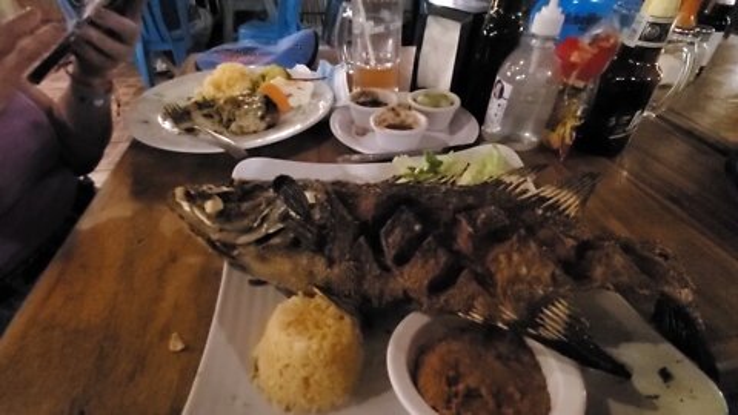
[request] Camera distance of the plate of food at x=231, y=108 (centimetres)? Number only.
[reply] 68.9
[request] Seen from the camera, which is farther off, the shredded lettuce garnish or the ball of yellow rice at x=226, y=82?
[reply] ball of yellow rice
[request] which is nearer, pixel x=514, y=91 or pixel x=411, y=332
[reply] pixel x=411, y=332
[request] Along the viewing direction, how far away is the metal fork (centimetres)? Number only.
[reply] 67.2
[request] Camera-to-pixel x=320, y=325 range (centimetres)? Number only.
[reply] 42.1
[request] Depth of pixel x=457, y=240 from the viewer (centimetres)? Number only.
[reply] 43.5
